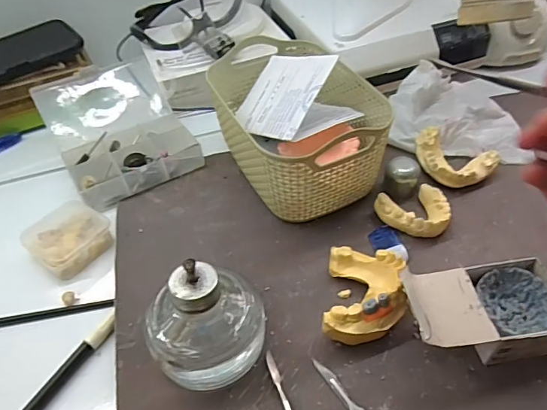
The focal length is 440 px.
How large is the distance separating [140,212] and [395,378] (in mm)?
250

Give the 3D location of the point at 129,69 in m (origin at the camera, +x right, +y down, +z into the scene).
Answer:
(-0.155, -0.147, 0.481)

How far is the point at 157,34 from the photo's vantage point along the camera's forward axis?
516 millimetres

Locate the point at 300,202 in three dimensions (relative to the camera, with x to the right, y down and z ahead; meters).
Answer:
(0.022, -0.002, 0.347)

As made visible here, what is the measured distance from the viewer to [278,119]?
0.38 metres

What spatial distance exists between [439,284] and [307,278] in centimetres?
9.8

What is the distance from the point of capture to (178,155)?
41.8cm

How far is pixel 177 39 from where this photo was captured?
1.694 feet

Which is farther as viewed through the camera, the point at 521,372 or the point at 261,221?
the point at 261,221

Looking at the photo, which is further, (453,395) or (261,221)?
(261,221)

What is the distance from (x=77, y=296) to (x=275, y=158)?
0.19 m

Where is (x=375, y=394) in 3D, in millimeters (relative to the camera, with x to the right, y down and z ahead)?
(65, 121, 275)

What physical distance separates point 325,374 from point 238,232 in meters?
0.14

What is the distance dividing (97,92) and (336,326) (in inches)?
13.34

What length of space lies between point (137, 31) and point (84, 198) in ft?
0.75

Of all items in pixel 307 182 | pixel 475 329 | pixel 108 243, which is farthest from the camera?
pixel 108 243

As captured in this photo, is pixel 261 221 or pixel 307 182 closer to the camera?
pixel 307 182

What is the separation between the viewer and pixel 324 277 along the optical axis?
336mm

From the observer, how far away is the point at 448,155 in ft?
1.37

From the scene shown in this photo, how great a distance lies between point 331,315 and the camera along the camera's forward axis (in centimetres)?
28.6

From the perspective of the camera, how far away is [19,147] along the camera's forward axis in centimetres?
47.3

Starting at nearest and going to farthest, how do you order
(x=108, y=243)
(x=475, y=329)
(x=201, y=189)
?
(x=475, y=329) → (x=108, y=243) → (x=201, y=189)

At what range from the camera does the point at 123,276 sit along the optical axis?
0.33m
